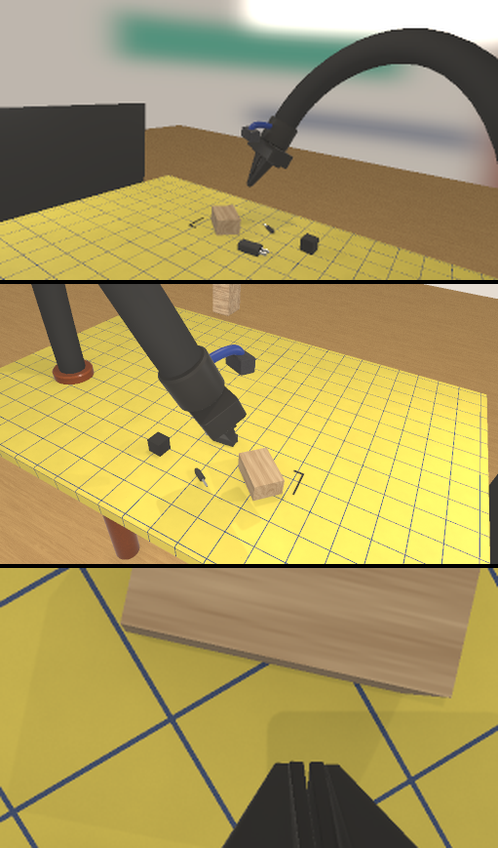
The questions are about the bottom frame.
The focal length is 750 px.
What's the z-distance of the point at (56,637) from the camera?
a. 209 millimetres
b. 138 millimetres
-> a.
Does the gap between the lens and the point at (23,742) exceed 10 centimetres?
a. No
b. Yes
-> b.
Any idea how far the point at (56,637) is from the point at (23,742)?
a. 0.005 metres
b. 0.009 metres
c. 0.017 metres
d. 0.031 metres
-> d.
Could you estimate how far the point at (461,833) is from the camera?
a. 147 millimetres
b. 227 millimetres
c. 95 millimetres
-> b.
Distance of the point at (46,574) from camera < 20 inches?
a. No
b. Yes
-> b.
